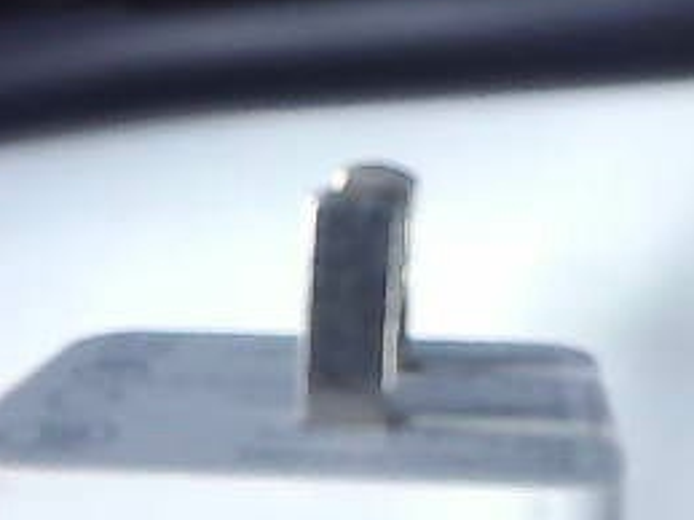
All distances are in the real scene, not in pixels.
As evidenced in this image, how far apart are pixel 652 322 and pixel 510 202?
2.6cm

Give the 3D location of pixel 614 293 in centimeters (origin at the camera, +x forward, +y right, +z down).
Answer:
(16.6, 3.7, 0.5)

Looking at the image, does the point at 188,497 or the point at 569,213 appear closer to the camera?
the point at 188,497

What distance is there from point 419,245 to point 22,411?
9.5 cm

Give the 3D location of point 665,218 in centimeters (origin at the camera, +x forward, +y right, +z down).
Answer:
(16.5, 4.4, -0.6)

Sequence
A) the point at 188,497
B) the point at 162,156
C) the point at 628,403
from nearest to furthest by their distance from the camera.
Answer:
1. the point at 188,497
2. the point at 628,403
3. the point at 162,156

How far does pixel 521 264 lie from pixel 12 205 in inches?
3.41

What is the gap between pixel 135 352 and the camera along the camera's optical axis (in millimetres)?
105

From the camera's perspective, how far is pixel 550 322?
0.169 m

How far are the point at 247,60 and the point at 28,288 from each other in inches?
2.45

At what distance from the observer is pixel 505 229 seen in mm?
173

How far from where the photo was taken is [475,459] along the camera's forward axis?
82 mm

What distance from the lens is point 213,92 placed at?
0.169 metres

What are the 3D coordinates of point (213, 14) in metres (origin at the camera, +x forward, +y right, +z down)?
(0.163, -0.018, -0.033)

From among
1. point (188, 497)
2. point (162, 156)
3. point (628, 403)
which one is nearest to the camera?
point (188, 497)

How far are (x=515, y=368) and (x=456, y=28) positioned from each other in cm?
6.1

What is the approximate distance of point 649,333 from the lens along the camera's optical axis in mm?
164

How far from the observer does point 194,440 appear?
0.084 meters

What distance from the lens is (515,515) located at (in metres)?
0.078

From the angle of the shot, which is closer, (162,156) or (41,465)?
(41,465)

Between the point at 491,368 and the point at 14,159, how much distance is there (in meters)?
0.125

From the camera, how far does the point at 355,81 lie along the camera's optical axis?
161 millimetres

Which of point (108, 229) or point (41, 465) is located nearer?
point (41, 465)
